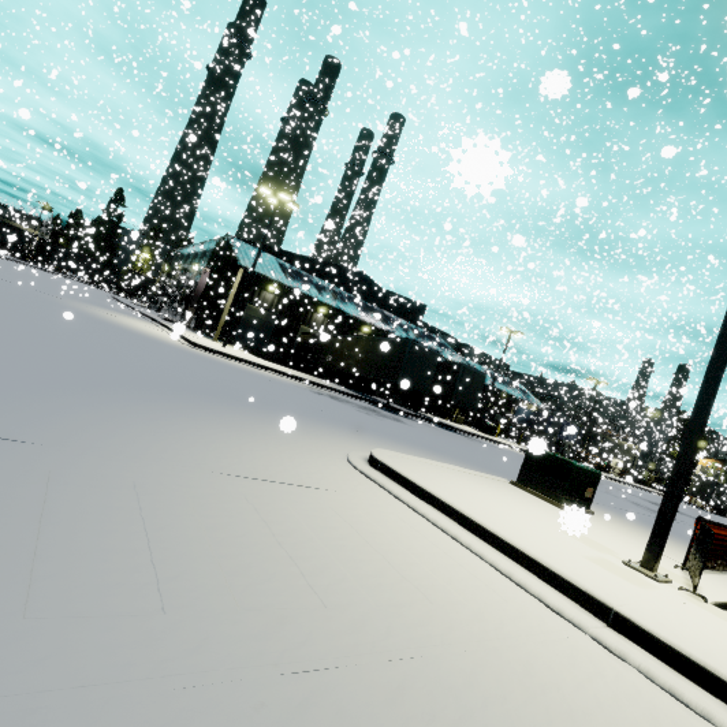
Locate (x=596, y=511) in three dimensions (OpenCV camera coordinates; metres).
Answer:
(6.36, 4.04, 11.45)

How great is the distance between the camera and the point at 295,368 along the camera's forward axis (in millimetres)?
37546

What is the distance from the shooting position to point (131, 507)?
11.5 ft

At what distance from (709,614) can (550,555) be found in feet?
7.15

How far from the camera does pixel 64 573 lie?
8.20 feet

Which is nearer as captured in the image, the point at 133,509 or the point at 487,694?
the point at 487,694

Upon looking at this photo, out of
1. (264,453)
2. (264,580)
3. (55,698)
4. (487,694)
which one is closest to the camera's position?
(55,698)

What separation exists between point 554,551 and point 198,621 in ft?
15.6

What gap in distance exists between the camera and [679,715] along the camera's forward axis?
10.1 feet

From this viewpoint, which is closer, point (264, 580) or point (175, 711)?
point (175, 711)

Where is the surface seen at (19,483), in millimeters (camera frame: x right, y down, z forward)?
(-2495, 878, 3341)

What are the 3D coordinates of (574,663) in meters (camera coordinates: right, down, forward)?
(1.70, 2.41, 3.36)

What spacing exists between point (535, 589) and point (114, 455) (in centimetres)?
452

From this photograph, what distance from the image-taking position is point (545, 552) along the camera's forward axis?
5237 millimetres

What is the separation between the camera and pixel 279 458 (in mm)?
6563

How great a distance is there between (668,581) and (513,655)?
4.48 m

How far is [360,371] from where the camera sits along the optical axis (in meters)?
29.4

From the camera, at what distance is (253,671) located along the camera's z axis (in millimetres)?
2208

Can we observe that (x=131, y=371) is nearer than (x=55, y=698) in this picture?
No

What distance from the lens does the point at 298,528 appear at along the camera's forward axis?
4192 mm

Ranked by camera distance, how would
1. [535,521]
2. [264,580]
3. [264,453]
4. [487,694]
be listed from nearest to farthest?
[487,694] → [264,580] → [264,453] → [535,521]

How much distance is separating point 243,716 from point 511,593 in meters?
3.27

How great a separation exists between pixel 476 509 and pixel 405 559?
254 centimetres
